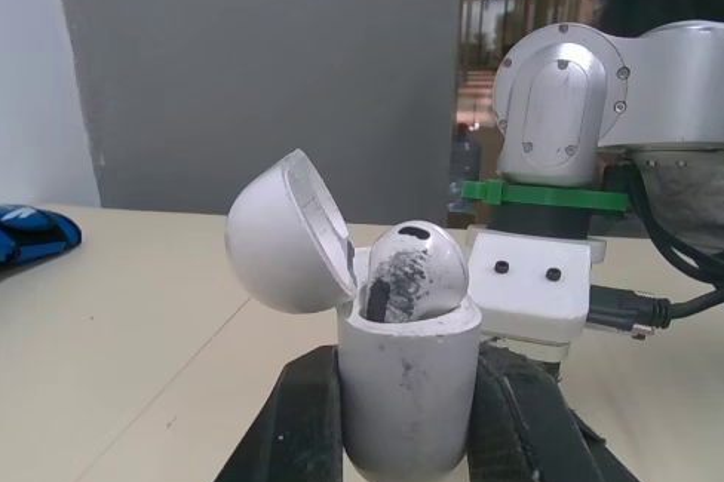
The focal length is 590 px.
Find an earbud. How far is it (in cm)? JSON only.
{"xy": [419, 276], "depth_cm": 7.9}
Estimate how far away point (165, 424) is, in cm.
31.8
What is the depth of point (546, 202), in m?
0.233
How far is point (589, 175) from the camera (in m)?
0.233
